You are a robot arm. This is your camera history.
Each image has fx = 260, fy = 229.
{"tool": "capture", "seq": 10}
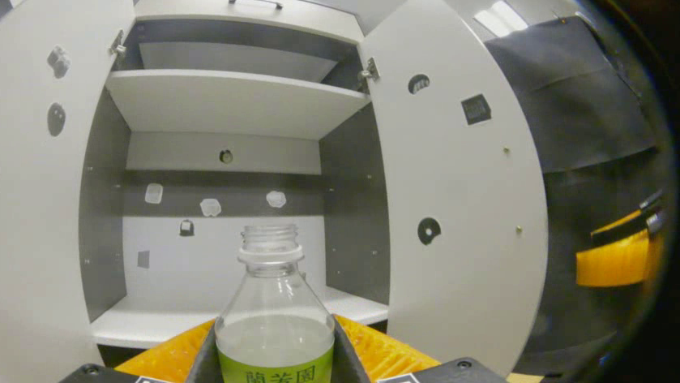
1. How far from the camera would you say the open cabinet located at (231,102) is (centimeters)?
42.5 cm
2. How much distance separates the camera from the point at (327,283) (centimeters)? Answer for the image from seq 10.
60.1 cm
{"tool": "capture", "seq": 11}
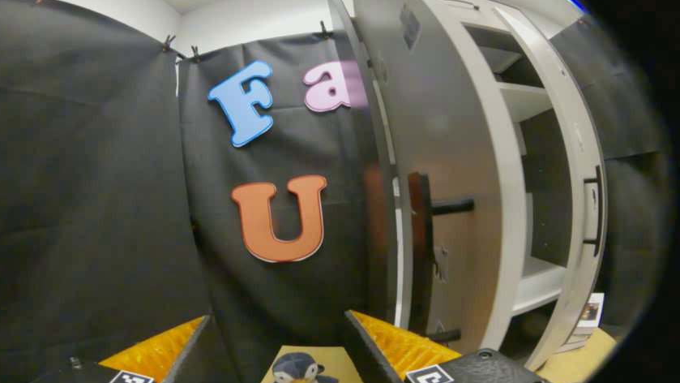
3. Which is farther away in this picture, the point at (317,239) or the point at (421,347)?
the point at (317,239)
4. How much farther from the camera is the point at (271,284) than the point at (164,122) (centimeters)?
14.0 cm
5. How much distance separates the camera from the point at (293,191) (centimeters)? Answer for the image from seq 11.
85.3 cm
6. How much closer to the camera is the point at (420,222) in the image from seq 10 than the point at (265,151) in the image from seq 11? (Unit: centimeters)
48.7 cm
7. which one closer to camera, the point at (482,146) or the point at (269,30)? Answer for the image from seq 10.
the point at (482,146)
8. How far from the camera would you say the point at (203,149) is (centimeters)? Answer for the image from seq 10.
51.6 cm
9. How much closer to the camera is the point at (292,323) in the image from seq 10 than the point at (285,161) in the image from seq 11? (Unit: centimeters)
75.1 cm
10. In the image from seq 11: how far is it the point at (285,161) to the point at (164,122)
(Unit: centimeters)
45.2 cm
